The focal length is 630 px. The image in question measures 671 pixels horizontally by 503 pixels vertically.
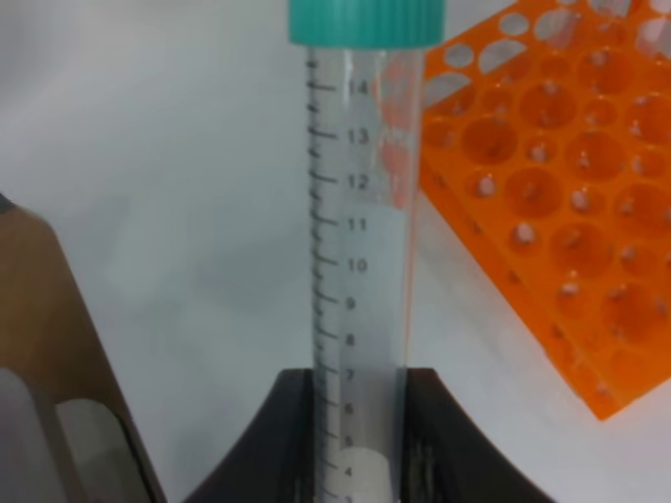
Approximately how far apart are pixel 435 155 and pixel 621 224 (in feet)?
0.327

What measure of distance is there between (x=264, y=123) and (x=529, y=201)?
0.173 metres

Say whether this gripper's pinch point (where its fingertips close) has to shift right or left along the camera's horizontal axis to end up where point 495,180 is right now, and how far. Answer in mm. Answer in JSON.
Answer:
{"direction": "right", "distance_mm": 75}

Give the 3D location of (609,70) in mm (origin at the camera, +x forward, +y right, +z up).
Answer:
(344, 149, 100)

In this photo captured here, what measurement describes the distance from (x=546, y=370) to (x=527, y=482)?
0.284 metres

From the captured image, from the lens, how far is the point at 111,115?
0.419m

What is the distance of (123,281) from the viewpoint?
372 mm

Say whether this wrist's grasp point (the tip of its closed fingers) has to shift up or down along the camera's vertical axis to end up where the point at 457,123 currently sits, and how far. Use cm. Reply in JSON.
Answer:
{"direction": "up", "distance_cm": 9.7}

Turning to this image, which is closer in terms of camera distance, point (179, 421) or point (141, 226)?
point (179, 421)

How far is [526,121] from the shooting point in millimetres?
327

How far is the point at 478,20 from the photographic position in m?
0.404

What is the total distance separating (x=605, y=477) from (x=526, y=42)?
227 millimetres

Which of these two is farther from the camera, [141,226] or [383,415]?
[141,226]

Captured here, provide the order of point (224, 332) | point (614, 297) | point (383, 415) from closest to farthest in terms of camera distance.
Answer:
1. point (383, 415)
2. point (614, 297)
3. point (224, 332)

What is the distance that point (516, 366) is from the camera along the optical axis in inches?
13.81

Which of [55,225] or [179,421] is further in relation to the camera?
[55,225]

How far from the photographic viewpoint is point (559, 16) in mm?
337

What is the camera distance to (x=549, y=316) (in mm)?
301

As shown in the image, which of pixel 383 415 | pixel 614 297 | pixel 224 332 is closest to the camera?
pixel 383 415

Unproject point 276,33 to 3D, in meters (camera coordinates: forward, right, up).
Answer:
(0.424, -0.038, 0.148)

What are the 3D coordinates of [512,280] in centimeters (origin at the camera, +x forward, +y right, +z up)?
(32.1, 9.1, -1.3)

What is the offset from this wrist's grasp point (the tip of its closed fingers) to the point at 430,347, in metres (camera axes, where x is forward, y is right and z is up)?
(0.242, 0.051, -0.022)

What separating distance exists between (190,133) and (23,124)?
0.120m

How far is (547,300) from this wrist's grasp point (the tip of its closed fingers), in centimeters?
20.1

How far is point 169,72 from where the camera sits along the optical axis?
42.5 centimetres

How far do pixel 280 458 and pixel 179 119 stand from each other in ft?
1.168

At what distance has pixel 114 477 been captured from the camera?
69.6 cm
